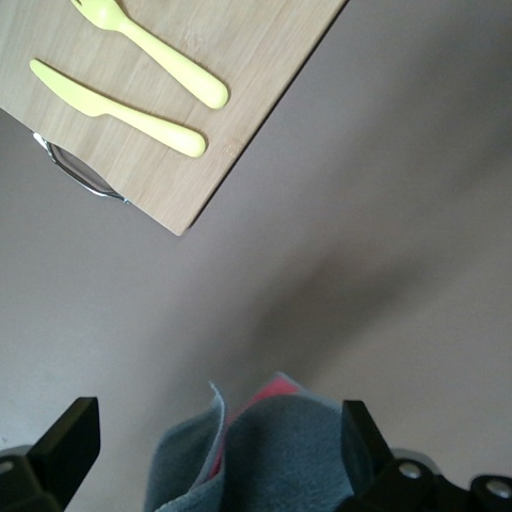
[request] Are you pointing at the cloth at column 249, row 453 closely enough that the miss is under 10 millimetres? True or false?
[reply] false
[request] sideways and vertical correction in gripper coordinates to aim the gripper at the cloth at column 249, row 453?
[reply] It's 10 millimetres right and 29 millimetres down in the gripper's frame.
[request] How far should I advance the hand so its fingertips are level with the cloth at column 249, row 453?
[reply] I'd say 15 millimetres.
